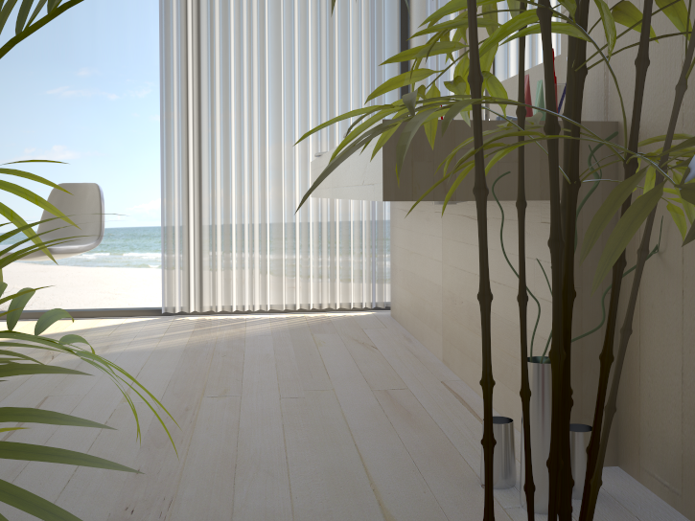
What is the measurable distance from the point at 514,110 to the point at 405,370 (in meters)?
0.98

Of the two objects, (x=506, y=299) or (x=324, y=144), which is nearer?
(x=506, y=299)

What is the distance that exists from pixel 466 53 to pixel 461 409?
1.71m

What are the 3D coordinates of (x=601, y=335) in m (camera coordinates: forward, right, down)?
(1.89, 0.57, 0.17)

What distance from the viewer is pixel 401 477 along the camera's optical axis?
1865mm

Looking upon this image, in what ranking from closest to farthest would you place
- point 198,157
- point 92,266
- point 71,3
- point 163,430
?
point 71,3, point 163,430, point 198,157, point 92,266

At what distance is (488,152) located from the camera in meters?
1.83

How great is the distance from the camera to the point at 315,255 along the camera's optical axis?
4325 mm

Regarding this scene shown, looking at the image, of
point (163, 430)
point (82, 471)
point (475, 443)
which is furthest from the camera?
point (163, 430)

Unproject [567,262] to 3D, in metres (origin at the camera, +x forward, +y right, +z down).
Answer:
(0.77, 0.20, 0.00)

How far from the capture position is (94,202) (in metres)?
3.92

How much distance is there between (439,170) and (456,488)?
2.20ft

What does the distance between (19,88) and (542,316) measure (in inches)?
527

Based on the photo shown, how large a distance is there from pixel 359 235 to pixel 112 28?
11144 mm

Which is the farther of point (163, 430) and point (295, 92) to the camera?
point (295, 92)

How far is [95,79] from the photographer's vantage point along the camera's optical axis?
14.1 m

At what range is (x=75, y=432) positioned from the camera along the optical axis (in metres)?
2.26

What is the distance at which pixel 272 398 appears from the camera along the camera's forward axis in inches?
102

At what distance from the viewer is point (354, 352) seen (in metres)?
3.31

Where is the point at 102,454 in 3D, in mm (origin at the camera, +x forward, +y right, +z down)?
(2067, -580, 458)

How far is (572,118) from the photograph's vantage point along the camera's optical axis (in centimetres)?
76

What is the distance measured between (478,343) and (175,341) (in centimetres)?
152

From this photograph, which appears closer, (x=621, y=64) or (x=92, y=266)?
(x=621, y=64)
